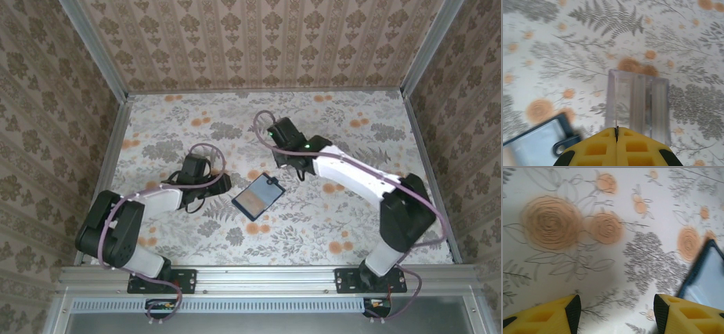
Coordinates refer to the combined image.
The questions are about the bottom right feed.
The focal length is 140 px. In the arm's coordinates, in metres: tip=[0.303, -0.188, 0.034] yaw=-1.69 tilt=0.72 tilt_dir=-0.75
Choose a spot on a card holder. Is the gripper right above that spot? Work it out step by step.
Card holder: at (707, 278)
Where the gripper would land: (606, 295)
Gap right in the picture ≈ 0.139 m
Gap up in the picture ≈ 0.007 m
Picture right, in the arm's axes = (cos(yaw), sin(yaw)) = (cos(-1.69), sin(-1.69)) = (-0.119, -0.993)
Picture up, in the arm's axes = (-sin(yaw), cos(yaw)) = (0.993, -0.119)
Move = gap right × picture right + gap up × picture up = 0.139 × (-0.119, -0.993) + 0.007 × (0.993, -0.119) = (-0.010, -0.139) m
Target = tip + move = (0.303, -0.188) + (-0.010, -0.139) = (0.293, -0.327) m
Length of the move = √((-0.010)² + (-0.139)²) = 0.139 m
Lined up (within 0.02 m)? 0.139 ≥ 0.02, so no
